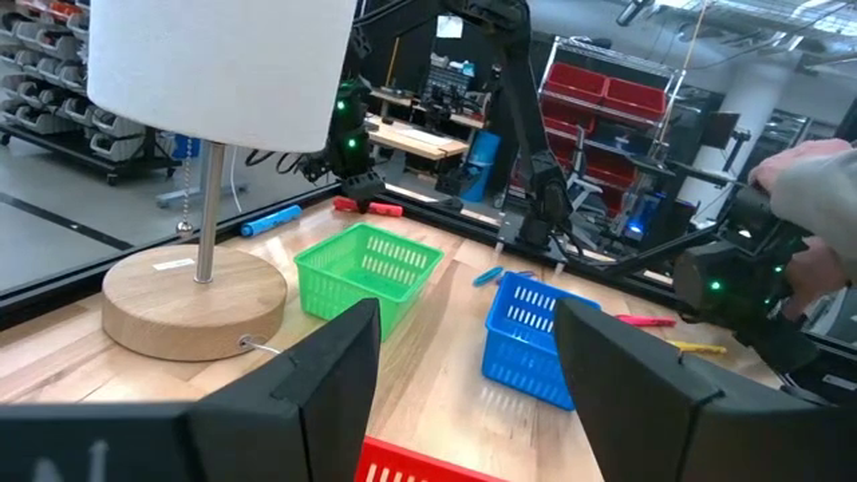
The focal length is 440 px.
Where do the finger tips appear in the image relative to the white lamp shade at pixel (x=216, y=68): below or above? Below.
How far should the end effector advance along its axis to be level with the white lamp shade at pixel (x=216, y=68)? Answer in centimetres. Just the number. 18.5
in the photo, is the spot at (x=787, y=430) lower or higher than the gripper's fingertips Lower.
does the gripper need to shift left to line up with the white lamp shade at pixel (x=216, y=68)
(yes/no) Yes.
